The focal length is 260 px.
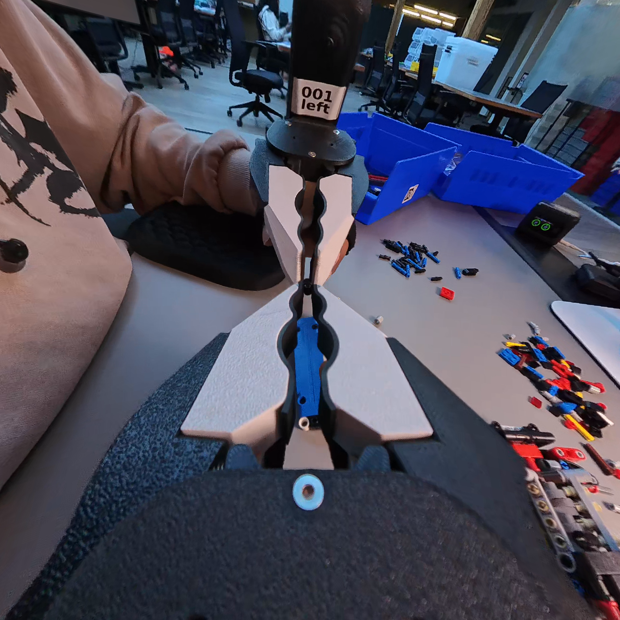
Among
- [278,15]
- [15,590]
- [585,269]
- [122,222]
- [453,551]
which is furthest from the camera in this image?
[278,15]

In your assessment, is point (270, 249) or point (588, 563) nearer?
point (588, 563)

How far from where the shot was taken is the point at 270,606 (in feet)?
0.123

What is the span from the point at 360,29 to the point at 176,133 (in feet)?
0.849

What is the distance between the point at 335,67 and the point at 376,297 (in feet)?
0.691

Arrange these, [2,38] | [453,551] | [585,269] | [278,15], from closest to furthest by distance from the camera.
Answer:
[453,551] → [2,38] → [585,269] → [278,15]

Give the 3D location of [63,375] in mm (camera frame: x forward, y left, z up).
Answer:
(169, 160, -42)

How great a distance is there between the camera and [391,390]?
0.074 m

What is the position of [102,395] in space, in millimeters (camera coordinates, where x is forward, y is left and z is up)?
(182, 145, -59)

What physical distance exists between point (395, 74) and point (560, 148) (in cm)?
277.8

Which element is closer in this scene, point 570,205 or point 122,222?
point 122,222

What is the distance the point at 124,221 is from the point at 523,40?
799.3 centimetres

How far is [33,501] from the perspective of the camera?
0.140 meters

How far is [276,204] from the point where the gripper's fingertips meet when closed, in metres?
0.064

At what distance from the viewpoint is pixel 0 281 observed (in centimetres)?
14.9

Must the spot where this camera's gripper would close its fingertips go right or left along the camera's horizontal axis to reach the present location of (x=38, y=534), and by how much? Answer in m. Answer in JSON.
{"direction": "left", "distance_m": 0.138}

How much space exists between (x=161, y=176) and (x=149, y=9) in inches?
195.95

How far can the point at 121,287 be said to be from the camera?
9.15 inches

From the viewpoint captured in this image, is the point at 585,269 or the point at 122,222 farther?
the point at 585,269

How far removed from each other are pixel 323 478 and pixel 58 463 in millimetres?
189

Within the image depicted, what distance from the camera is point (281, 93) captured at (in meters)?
4.112

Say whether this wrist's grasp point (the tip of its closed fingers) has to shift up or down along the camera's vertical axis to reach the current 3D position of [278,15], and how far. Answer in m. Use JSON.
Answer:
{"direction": "up", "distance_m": 4.212}

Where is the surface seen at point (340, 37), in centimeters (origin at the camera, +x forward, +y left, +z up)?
(15.9, -1.9, 16.6)

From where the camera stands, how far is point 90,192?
31.3 centimetres

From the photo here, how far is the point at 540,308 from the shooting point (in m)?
0.359

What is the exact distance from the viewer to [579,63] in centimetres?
369.7

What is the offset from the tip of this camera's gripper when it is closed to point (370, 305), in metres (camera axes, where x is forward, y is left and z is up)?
(0.145, -0.069, -0.009)
